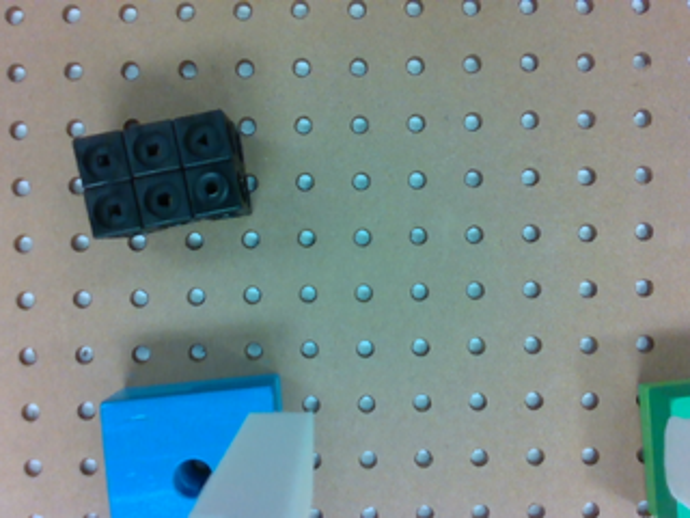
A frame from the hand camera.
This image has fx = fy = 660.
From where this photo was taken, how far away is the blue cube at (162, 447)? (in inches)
10.8 inches.
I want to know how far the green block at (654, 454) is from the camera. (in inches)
11.4 inches.
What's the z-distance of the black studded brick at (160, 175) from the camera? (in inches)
10.5 inches.
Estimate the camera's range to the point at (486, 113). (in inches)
11.6 inches.
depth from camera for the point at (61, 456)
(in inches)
11.7 inches.
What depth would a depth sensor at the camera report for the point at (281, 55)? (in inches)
11.6 inches.
